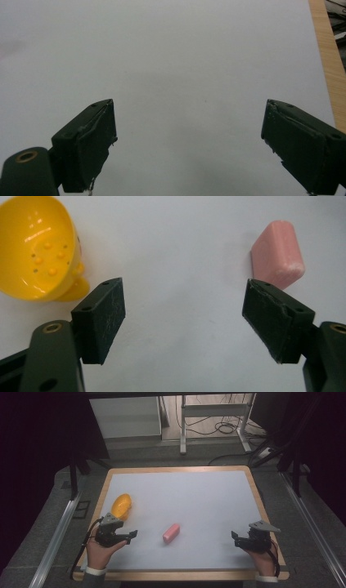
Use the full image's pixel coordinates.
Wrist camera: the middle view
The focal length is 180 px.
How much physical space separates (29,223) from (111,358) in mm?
165

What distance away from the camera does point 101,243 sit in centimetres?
23.0

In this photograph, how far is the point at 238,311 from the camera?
0.670ft

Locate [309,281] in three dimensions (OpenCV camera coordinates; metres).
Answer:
(0.183, -0.017, 0.236)

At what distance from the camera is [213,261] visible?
0.770 feet

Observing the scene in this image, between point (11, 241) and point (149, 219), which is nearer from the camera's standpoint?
point (11, 241)

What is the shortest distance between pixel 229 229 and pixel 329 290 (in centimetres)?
15.6

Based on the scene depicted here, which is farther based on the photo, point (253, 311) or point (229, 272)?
point (229, 272)

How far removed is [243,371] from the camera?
17.4 centimetres

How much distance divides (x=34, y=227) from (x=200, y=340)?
213 mm

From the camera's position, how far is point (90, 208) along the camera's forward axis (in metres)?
0.258

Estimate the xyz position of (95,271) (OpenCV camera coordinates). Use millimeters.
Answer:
(-92, -27, 210)

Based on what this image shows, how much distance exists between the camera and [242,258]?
9.56 inches

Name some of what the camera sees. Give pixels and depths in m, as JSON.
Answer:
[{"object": "cup", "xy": [38, 249], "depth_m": 0.187}, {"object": "pink block", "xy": [277, 255], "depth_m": 0.184}]

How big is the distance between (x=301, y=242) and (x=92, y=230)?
0.309m

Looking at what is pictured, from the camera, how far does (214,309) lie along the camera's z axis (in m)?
0.202

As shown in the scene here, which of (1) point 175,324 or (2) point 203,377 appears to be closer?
(2) point 203,377

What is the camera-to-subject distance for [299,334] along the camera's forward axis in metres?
0.073
